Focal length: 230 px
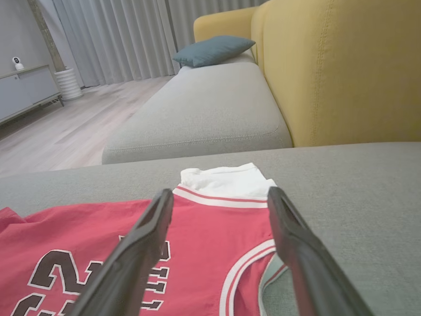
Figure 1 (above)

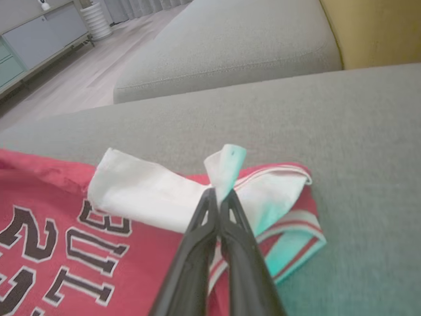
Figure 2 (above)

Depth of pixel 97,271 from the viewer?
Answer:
17.0 cm.
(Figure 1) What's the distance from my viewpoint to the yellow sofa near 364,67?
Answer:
46.1 cm.
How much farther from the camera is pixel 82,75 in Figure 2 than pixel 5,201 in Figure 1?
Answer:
169.0 cm.
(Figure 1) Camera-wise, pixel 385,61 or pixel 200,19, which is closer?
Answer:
Pixel 385,61.
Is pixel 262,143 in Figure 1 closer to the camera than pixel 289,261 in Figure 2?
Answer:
No.
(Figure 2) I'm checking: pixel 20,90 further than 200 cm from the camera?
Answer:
Yes.
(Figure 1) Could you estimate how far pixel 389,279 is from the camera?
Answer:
19.9 cm.
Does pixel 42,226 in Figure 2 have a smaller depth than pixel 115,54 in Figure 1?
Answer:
Yes.
